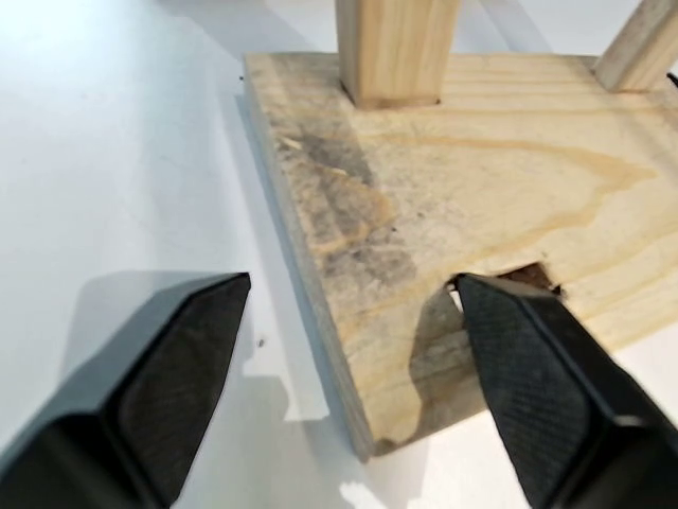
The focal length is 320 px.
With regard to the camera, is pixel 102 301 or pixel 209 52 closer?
pixel 102 301

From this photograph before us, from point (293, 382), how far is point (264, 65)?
5.21 inches

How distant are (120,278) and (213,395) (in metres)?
0.066

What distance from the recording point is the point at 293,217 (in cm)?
11.0

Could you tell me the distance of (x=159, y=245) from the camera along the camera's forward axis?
12.2cm

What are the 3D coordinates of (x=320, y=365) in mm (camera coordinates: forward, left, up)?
(115, 8, -34)

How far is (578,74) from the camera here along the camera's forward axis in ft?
0.602

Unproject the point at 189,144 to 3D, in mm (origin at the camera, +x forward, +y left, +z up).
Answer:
(144, 69, 57)

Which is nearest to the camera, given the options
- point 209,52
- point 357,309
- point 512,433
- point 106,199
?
point 512,433

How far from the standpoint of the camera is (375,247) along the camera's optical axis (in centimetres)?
10.5

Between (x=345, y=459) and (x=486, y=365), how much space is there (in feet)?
0.182

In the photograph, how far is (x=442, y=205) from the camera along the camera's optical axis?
0.118 metres

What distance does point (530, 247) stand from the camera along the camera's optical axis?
11.6 centimetres

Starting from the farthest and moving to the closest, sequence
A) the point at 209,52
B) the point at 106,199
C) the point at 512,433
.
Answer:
the point at 209,52, the point at 106,199, the point at 512,433

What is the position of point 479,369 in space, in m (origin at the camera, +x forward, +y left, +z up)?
(0.085, -0.036, -0.026)

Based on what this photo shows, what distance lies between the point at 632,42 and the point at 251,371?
254 millimetres

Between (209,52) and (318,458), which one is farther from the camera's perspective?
(209,52)

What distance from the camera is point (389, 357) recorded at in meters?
0.089

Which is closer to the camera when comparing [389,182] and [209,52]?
[389,182]

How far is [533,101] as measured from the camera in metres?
0.161

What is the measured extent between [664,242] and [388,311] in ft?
0.411

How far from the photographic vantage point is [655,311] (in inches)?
4.44

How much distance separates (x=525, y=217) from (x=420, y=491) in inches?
4.05
